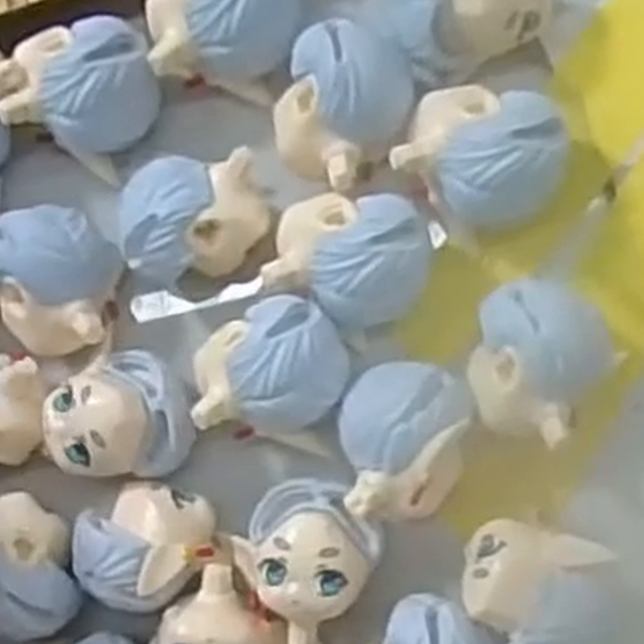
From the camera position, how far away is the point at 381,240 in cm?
20.0

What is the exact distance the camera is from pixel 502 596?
0.195m

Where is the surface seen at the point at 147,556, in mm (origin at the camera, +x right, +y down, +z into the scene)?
(-31, 41, 197)

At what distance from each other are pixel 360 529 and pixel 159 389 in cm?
4.5

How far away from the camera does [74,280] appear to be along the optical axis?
0.687 feet

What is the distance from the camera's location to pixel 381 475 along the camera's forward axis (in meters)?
0.201

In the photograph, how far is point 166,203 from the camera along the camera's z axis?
8.00 inches

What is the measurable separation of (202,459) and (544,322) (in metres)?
0.069

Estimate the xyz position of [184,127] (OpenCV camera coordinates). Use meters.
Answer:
(-0.027, -0.038, 0.229)

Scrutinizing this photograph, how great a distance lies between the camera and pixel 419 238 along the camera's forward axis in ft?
0.674

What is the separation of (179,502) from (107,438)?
0.059 ft

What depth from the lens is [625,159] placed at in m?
0.215

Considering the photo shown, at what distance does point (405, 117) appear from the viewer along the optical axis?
0.212 metres

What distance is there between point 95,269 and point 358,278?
5.1cm

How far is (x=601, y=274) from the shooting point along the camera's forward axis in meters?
0.216

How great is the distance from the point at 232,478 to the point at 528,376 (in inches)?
2.35

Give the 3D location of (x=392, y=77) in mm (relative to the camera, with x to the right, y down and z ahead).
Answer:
(12, -42, 207)

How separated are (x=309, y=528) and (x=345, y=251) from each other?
4.8 centimetres
